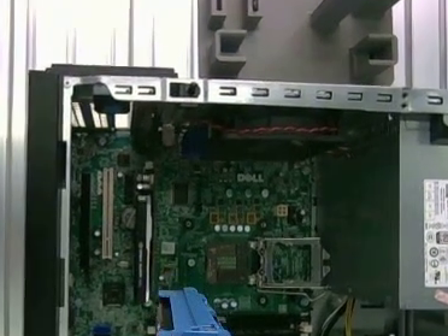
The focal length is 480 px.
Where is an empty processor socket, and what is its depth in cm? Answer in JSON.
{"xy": [290, 264], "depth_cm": 47.6}
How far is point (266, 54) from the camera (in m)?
0.488
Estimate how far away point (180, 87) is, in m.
0.312
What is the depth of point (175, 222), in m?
0.469
